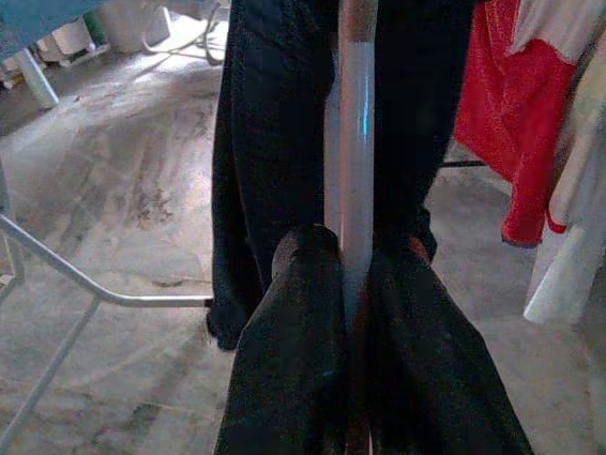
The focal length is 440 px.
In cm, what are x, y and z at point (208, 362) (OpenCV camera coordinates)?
(-19.3, 27.5, 89.8)

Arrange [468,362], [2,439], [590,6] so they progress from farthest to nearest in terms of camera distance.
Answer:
1. [2,439]
2. [590,6]
3. [468,362]

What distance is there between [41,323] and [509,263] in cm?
108.8

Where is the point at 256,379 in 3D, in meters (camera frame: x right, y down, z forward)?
(-0.006, 0.020, 0.059)

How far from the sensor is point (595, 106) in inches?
21.99

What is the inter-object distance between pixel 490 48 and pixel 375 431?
807mm

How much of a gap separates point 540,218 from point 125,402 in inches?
32.95

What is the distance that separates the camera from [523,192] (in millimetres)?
706

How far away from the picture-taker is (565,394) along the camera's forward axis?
30.95 inches

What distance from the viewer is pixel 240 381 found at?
6.0 cm

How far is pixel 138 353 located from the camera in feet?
3.059

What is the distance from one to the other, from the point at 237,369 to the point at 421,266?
0.035 m

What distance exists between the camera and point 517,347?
2.792 ft

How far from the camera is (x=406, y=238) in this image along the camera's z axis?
0.084 m

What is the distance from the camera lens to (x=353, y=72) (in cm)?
7.8

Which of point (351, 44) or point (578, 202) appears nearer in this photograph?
point (351, 44)

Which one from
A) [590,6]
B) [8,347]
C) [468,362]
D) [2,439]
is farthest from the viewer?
[8,347]

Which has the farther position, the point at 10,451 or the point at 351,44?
the point at 10,451

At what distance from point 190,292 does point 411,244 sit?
100.2 cm

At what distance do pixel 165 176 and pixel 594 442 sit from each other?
1260mm

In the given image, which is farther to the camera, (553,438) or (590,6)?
(553,438)

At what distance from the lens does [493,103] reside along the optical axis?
2.481 feet

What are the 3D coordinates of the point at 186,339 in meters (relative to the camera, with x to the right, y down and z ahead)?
(-0.247, 0.240, 0.941)
